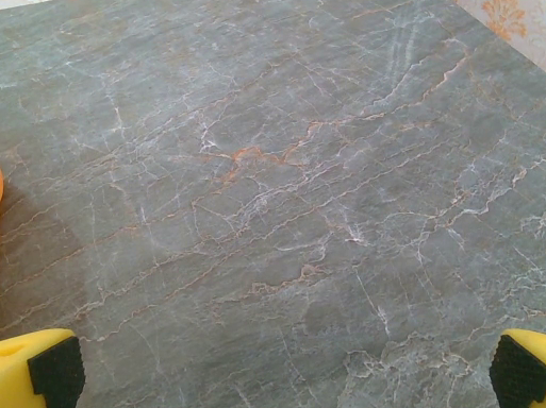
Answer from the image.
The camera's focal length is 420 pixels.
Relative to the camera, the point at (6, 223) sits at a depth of 22 centimeters.
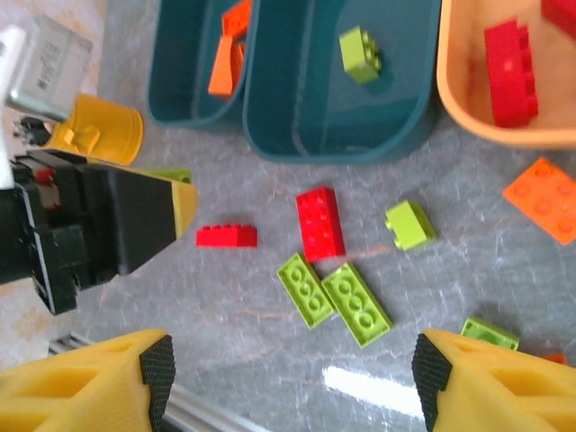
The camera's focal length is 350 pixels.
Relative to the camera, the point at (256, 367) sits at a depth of 37 centimeters.
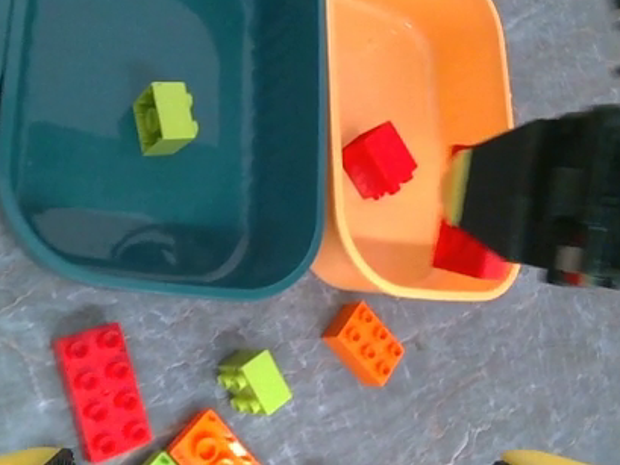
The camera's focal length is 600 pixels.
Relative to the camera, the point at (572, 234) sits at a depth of 23 centimeters.
